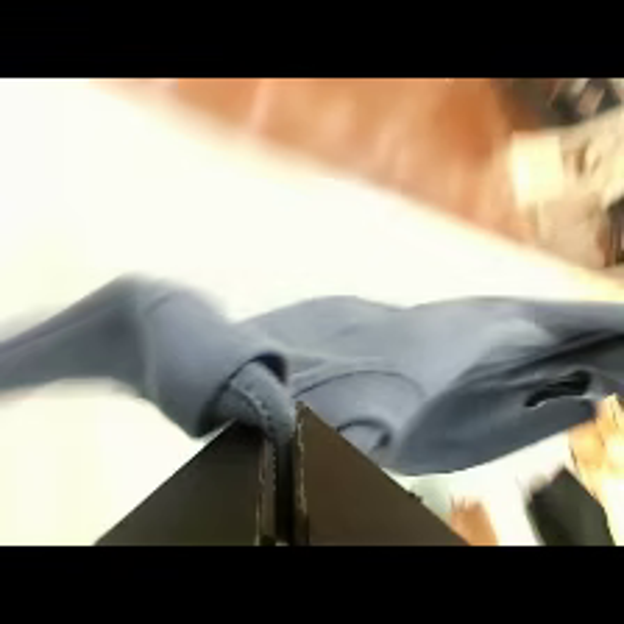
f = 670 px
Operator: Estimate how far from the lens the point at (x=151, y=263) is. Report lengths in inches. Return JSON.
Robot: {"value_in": 25.0}
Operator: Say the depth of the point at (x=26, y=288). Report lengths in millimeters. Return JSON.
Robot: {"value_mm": 525}
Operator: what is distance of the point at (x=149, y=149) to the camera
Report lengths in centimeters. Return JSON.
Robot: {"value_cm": 66.7}
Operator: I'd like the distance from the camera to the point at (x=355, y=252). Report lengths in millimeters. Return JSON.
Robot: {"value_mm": 949}
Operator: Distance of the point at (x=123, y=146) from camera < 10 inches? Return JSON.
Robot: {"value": false}
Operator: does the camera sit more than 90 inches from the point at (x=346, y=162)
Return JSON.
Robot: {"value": false}
